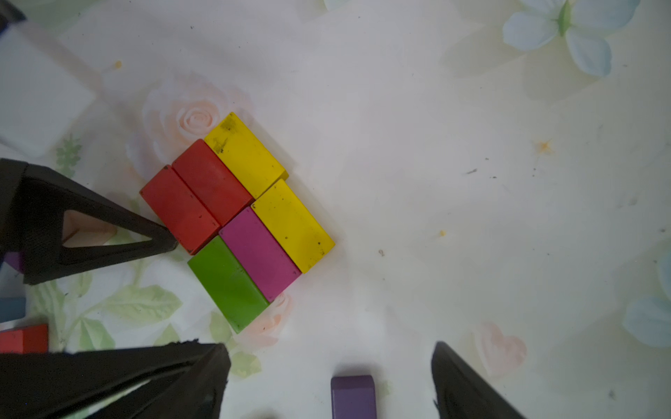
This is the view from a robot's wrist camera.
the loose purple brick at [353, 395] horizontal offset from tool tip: 1.6 cm to the right
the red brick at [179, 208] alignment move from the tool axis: 11.2 cm to the left, 1.7 cm up
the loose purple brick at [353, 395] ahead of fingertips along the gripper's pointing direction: 2.9 cm
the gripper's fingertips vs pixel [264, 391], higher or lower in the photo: higher
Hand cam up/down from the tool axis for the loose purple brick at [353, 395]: down
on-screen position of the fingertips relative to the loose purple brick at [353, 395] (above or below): above
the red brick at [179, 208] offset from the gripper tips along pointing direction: 9.5 cm
